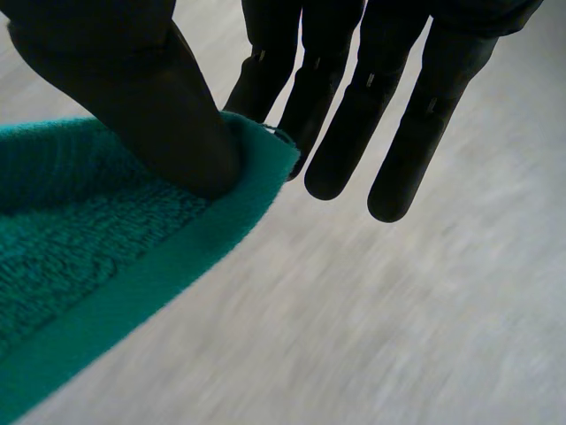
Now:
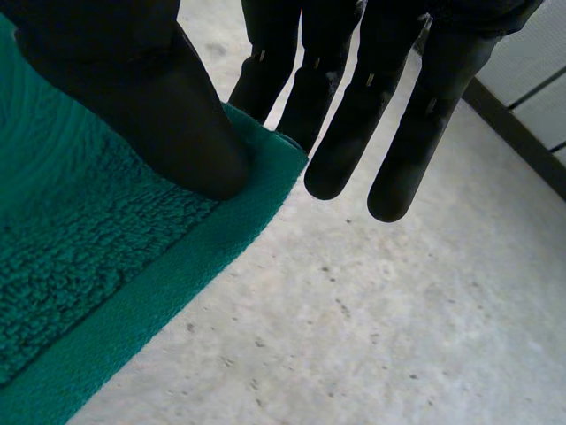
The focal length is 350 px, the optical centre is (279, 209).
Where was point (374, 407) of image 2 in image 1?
[409, 257]
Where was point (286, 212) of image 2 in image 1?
hidden
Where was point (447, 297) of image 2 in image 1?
[483, 156]
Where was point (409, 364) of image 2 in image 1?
[442, 219]
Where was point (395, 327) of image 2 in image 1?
[428, 187]
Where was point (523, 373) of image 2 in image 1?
[561, 222]
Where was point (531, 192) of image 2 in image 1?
out of view
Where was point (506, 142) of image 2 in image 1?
out of view
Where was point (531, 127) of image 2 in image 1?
out of view
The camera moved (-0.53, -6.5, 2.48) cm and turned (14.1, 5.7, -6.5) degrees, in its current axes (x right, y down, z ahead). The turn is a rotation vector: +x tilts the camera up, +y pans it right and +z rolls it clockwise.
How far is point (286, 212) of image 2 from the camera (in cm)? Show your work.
In image 1: hidden, so can't triangulate
Depth by eye ≈ 67.1 cm
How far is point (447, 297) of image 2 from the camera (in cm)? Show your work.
In image 1: (483, 156)
Lens distortion: small
Corrected for the turn = (483, 156) rotated by (-14.1, -5.7, 6.5) degrees = (439, 263)
Shift in y = 263 − 297 = -34 px
Pixels from centre = 263 − 209 = 54 px
Depth = (focal length × move down − pixels from centre × move ahead) / shift = (350 × (-6.5) − 54 × 2.48) / (-34) = (-2275 − 133.92) / (-34) = -2408.92 / (-34) = 70.9 cm
